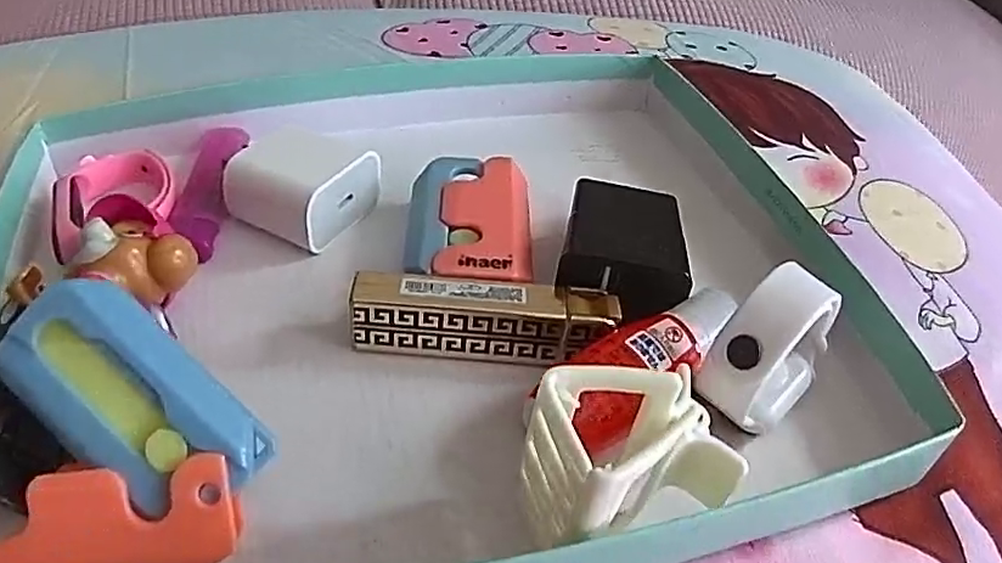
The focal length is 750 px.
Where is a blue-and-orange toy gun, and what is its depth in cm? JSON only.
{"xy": [150, 513], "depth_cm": 17.0}
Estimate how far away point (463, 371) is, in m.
0.228
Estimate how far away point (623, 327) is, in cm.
21.1
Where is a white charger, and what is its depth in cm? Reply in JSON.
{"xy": [299, 184], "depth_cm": 24.9}
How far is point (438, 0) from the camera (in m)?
0.510
